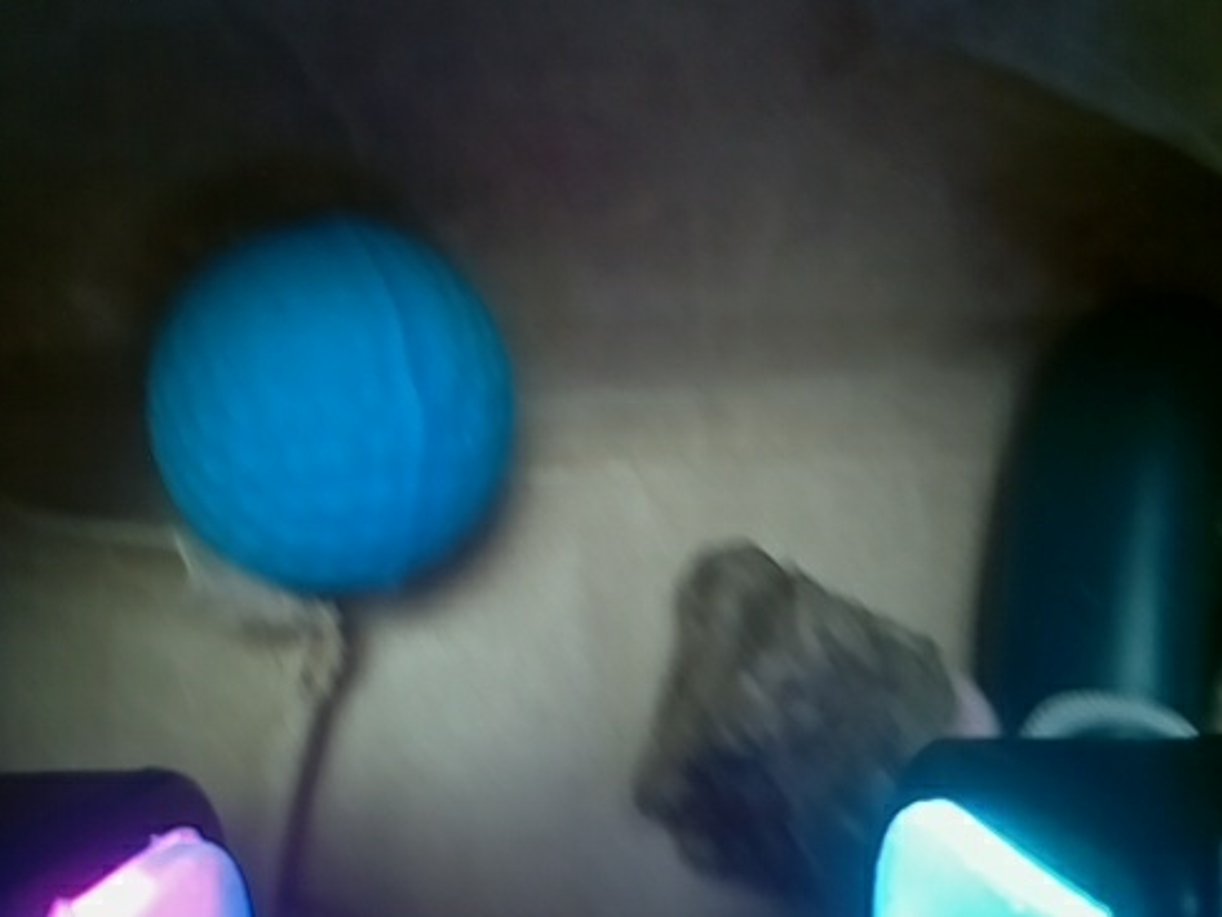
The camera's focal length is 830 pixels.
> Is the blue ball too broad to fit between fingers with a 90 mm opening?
Nope.
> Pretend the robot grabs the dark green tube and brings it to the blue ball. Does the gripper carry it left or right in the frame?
Left.
